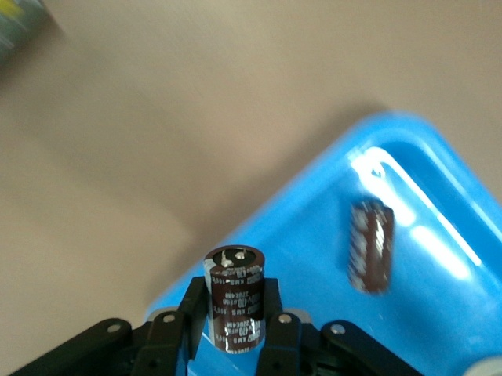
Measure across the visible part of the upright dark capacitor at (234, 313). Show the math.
Actual size ≈ 5.2 cm
Endpoints: (233, 245), (236, 353)
Size in pixels = √((236 - 233)² + (353 - 245)²) = 108 px
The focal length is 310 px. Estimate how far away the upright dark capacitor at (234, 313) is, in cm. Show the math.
Distance from the camera = focal length · actual size / size in pixels = 310 · 5.2 / 108 = 14.9 cm
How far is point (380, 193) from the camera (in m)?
0.224
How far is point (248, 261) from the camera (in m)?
0.148
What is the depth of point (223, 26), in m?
0.213
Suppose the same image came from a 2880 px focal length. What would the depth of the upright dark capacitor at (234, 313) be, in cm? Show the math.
Distance from the camera = focal length · actual size / size in pixels = 2880 · 5.2 / 108 = 138.7 cm
